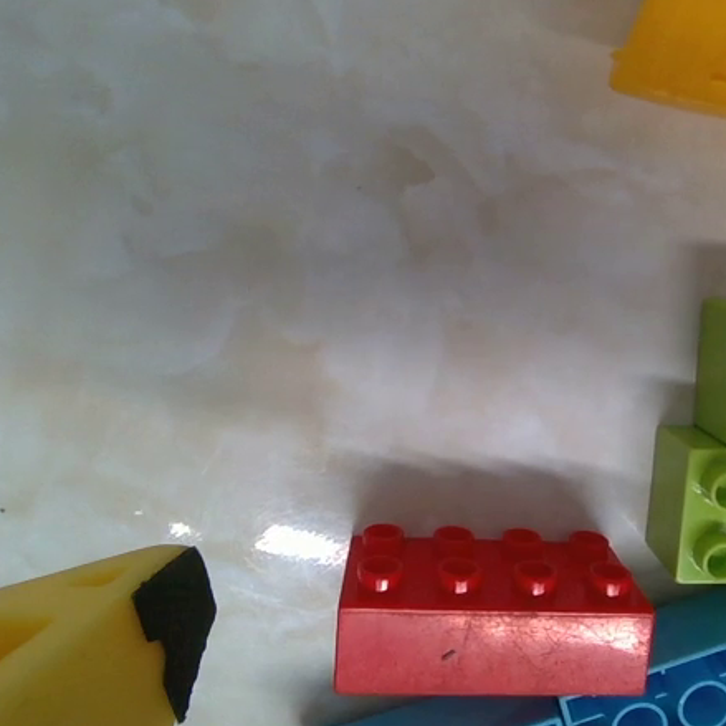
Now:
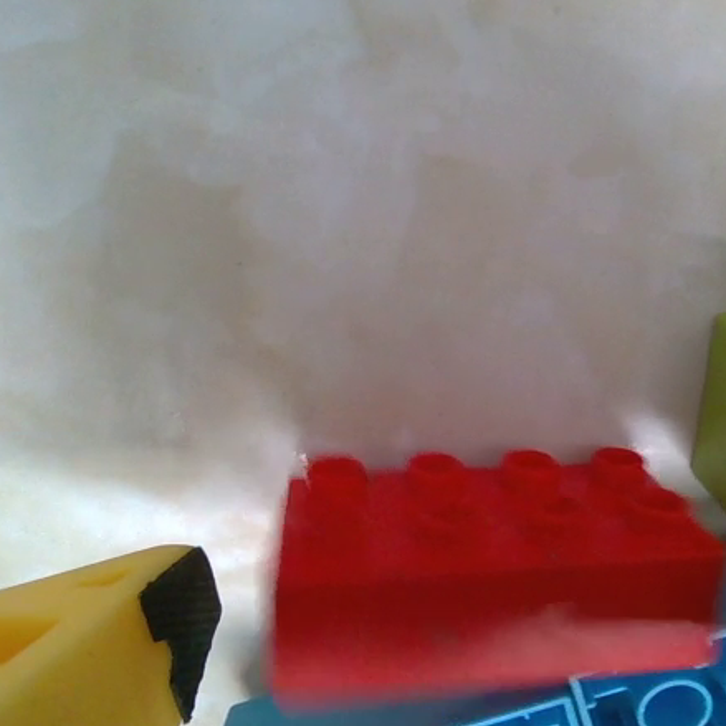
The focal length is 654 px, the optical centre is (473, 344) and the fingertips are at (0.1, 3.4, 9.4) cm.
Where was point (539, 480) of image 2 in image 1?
[529, 550]
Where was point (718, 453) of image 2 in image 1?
[663, 530]
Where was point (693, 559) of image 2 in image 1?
[634, 614]
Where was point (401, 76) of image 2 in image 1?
[433, 269]
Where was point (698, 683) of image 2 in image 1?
[655, 705]
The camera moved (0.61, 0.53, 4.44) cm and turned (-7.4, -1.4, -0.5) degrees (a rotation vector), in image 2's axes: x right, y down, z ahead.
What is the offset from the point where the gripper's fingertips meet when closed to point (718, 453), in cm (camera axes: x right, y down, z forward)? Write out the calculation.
In image 1: (663, 530)
Lens distortion: small
With the camera's turn undone = (663, 530) rotated by (7.4, 1.4, 0.5) degrees = (674, 444)
Disparity in x = 674 - 718 = -44 px
Pixels from centre = 674 - 473 = 201 px
Depth = (focal length * move right - pixels from centre * move ahead) / disparity = (654 * 0.61 - 201 * 4.44) / (-44) = (398.94 - 892.44) / (-44) = -493.5 / (-44) = 11.2 cm
Right of the camera = (x - centre x) * depth / focal length = (718 - 473) * 11.2 / 654 = 4.2 cm
Down from the camera = (y - centre y) * depth / focal length = (453 - 344) * 11.2 / 654 = 1.9 cm
Offset = (right, down, depth) - fingertips = (4.2, 1.9, 11.2) - (0.1, 3.4, 9.4) = (4.1, -1.5, 1.8) cm
Between the fingers? no
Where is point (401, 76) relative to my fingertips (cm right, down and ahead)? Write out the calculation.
In image 1: (433, 269)
Lens distortion: small
With the camera's turn undone = (433, 269) rotated by (7.4, 1.4, 0.5) degrees = (449, 181)
Disparity in y = 181 - 76 = 105 px
Pixels from centre = 181 - 344 = -163 px
Depth = (focal length * move down - pixels from centre * move ahead) / disparity = (654 * 0.53 - (-163) * 4.44) / 105 = (346.62 - (-723.72)) / 105 = 1070.34 / 105 = 10.2 cm
Right of the camera = (x - centre x) * depth / focal length = (401 - 473) * 10.2 / 654 = -1.1 cm
Down from the camera = (y - centre y) * depth / focal length = (76 - 344) * 10.2 / 654 = -4.2 cm
Offset = (right, down, depth) - fingertips = (-1.1, -4.2, 10.2) - (0.1, 3.4, 9.4) = (-1.2, -7.6, 0.8) cm
Between the fingers? no
